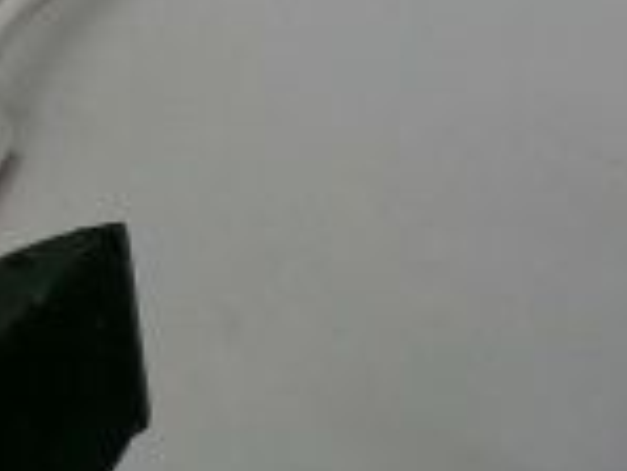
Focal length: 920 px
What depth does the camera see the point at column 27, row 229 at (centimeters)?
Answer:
22.0 cm.
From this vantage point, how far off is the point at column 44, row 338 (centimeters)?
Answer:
8.2 cm.
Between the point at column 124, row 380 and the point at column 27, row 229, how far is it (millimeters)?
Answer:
133 mm.
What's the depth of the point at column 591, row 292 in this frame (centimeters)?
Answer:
17.4 cm.
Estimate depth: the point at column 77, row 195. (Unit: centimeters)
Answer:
22.4 cm.
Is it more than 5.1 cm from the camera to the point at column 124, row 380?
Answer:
Yes.
